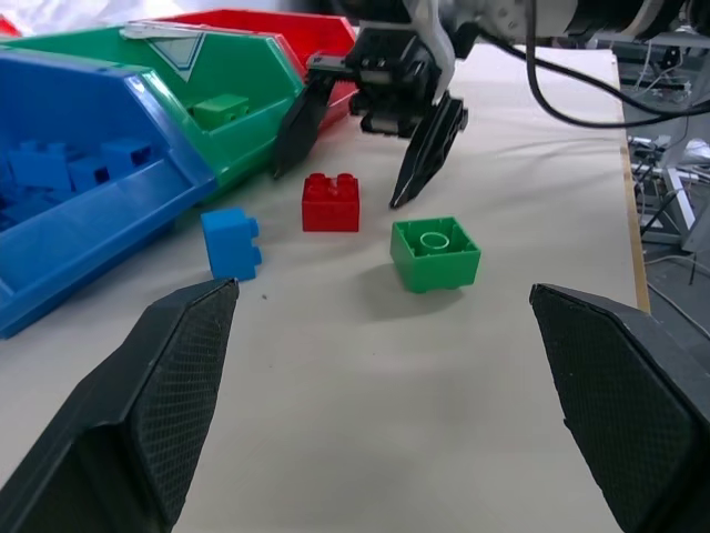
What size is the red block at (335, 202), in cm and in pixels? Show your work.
Physical size ≈ 3.1 cm
Opposite edges: (302, 202), (358, 202)
Apparent size = 358 - 302 = 56 px
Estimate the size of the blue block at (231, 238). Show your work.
Physical size ≈ 3.4 cm
Opposite edges: (227, 210), (239, 280)
Apparent size = √((239 - 227)² + (280 - 210)²) = 71 px
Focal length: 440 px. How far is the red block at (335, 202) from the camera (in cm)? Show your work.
Distance from the camera = focal length · physical size / apparent size = 440 · 3.1 / 56 = 24.4 cm
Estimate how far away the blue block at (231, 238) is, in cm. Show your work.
Distance from the camera = focal length · physical size / apparent size = 440 · 3.4 / 71 = 21.1 cm
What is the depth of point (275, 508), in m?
0.124
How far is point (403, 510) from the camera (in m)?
0.124
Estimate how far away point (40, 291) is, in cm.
15.8
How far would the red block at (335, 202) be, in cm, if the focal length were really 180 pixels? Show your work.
Distance from the camera = focal length · physical size / apparent size = 180 · 3.1 / 56 = 10.0 cm
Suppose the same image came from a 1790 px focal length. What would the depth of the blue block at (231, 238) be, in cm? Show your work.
Distance from the camera = focal length · physical size / apparent size = 1790 · 3.4 / 71 = 85.7 cm
